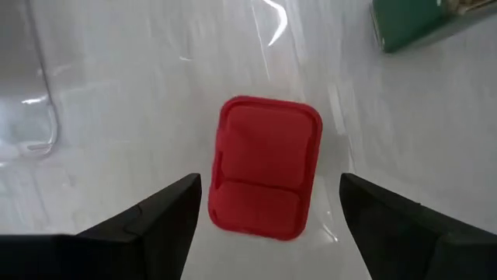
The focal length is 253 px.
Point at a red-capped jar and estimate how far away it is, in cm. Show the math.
Pixel: (266, 167)
Endpoints: (251, 234), (275, 99)
Apparent size = sqrt((275 - 251)**2 + (234 - 99)**2) = 137 px
True size ~ 6.3 cm
Depth = focal length * true size / apparent size = 253 * 6.3 / 137 = 11.6 cm
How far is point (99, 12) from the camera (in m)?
0.20
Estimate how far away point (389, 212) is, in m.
0.07
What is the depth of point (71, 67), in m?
0.21
